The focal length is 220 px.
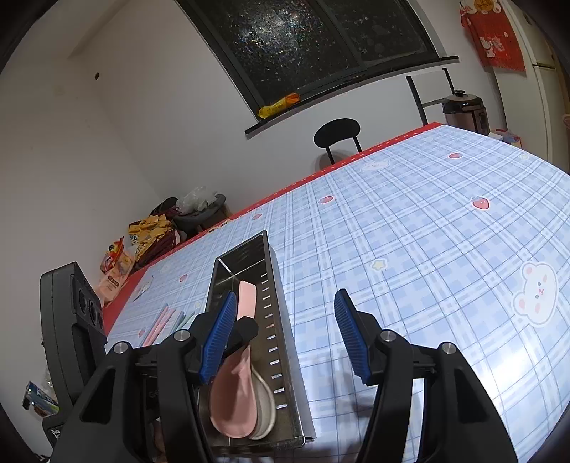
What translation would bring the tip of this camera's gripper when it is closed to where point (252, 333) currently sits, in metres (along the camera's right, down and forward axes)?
(-0.025, 0.038, 0.029)

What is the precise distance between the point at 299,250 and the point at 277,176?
103.0cm

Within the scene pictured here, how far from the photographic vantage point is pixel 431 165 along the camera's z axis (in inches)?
11.90

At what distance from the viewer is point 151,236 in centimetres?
92.5

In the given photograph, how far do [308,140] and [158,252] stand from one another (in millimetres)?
974

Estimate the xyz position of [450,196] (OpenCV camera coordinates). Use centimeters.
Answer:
(22.1, -5.3, 22.5)

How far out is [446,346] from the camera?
0.200 feet

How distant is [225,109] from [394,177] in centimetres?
109.3

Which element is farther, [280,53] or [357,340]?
[280,53]

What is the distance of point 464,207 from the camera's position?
0.652 ft

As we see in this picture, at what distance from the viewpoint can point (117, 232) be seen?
913 mm

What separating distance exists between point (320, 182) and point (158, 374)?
1.558 feet

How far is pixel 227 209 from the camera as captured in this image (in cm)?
128.6

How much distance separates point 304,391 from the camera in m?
0.141

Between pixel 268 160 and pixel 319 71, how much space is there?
651 mm

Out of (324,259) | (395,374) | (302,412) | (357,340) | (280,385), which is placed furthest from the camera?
(324,259)

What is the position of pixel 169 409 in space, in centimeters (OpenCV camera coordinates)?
(-3.2, 4.8, 4.1)

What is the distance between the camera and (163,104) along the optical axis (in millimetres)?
1021

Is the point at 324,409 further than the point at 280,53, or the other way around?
the point at 280,53

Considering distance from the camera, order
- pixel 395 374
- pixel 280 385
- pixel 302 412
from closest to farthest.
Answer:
pixel 395 374, pixel 302 412, pixel 280 385

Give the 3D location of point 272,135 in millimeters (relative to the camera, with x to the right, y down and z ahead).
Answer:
(-64, -572, 1145)

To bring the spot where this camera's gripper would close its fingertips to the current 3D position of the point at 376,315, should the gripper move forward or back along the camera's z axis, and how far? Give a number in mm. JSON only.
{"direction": "forward", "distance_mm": 43}

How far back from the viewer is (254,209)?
0.561m

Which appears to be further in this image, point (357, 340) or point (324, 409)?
point (324, 409)

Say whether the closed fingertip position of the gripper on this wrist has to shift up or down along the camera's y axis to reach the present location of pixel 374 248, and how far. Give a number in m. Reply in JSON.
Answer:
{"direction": "up", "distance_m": 0.024}

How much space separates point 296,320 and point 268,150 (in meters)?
1.141

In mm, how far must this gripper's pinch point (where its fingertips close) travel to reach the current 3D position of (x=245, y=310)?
64
